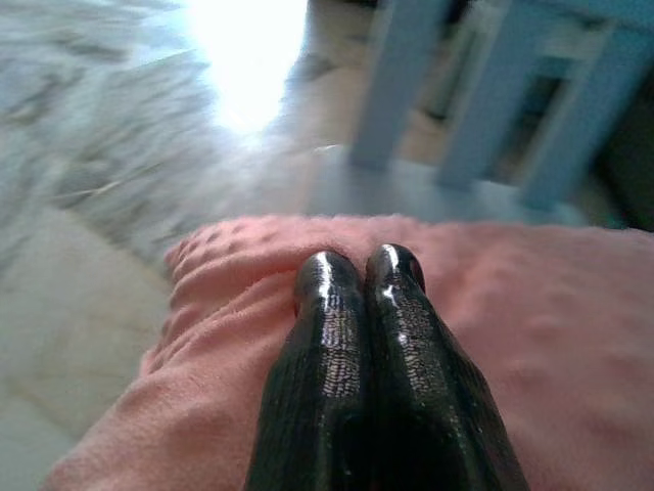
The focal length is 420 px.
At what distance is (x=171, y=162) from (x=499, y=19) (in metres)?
0.66

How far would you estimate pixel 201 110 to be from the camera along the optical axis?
949mm

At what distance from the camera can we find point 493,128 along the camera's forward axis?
1.258 ft

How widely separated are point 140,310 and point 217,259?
0.51 meters

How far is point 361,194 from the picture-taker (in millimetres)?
385

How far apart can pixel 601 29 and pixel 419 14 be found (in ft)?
0.52

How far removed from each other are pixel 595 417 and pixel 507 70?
1.132ft

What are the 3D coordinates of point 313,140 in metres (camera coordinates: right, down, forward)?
(-0.043, -0.235, 0.959)

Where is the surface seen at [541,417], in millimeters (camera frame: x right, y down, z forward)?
(43, 36, 86)

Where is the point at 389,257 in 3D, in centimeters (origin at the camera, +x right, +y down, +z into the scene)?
(1.3, 0.3, 9.6)

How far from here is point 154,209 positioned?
0.74m

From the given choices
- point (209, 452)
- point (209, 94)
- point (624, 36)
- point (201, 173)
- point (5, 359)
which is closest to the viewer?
point (209, 452)

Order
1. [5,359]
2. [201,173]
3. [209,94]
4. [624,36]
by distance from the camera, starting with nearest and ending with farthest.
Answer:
1. [624,36]
2. [5,359]
3. [201,173]
4. [209,94]

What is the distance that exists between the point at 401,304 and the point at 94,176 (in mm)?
834

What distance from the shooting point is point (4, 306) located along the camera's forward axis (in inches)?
21.70

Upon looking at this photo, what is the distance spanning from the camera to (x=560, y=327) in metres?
0.11

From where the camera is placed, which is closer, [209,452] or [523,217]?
[209,452]

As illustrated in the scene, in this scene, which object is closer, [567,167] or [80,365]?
[567,167]

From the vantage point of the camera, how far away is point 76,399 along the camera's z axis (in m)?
0.50

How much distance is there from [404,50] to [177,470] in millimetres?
359

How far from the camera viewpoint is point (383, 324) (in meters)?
0.07

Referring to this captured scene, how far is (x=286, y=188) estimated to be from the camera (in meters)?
0.84
